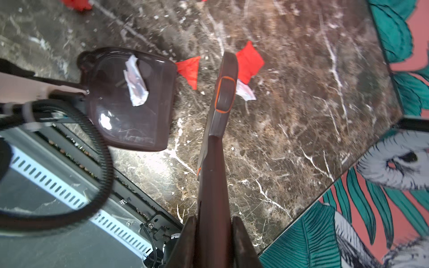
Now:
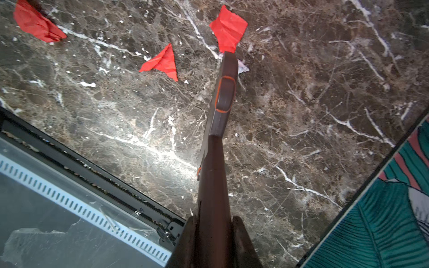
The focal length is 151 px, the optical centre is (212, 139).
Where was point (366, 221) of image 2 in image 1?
[305, 231]
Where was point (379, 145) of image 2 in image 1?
[325, 178]
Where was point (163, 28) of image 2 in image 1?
[194, 38]
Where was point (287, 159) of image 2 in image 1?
[265, 176]
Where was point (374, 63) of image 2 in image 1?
[336, 120]
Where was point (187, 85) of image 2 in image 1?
[202, 96]
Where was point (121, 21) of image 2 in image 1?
[156, 16]
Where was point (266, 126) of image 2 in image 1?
[257, 147]
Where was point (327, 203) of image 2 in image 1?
[284, 215]
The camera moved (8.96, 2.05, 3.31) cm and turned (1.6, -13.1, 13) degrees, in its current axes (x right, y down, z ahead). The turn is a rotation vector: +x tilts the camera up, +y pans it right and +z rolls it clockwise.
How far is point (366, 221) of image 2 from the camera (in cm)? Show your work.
In image 1: (305, 231)
Lens distortion: small, but non-square pixels can throw off triangulation
Estimated depth ≈ 37.3 cm
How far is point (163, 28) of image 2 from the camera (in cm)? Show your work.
In image 1: (194, 38)
Lens distortion: small, but non-square pixels can throw off triangulation
Estimated depth ≈ 29.6 cm
